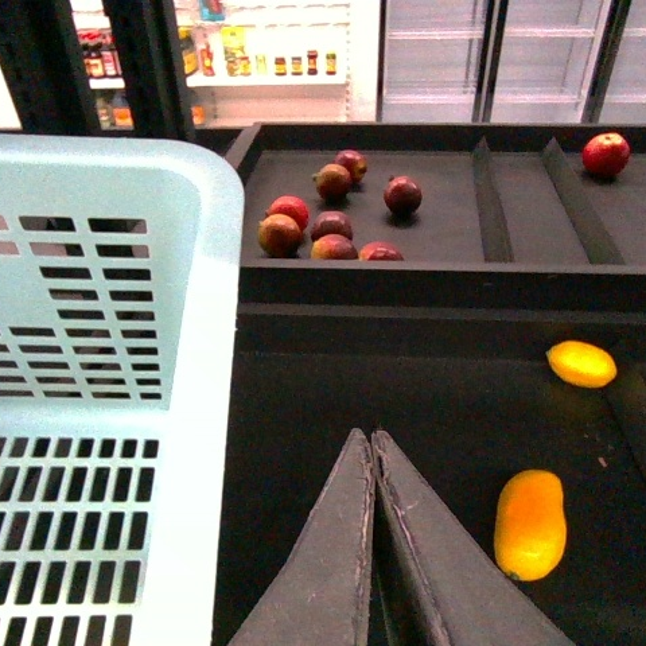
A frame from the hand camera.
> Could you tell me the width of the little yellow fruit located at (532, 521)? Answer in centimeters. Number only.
6.6
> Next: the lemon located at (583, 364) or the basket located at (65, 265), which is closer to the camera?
basket
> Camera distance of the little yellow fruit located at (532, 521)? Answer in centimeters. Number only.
51.2
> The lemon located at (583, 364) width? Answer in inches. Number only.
2.2
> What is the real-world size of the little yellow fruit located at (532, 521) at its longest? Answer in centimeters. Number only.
11.2
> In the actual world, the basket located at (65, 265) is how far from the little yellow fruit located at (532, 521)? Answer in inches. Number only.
18.3
